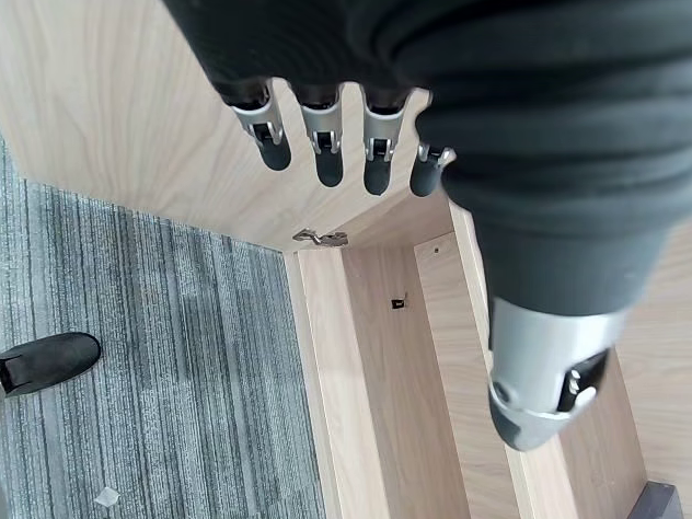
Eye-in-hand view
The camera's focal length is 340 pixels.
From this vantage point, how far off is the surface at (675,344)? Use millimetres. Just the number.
491
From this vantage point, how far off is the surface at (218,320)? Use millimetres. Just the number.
635
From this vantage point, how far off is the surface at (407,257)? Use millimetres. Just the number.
842
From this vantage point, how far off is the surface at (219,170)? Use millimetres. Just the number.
436
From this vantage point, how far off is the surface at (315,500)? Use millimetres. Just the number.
647
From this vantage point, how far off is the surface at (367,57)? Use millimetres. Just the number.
73
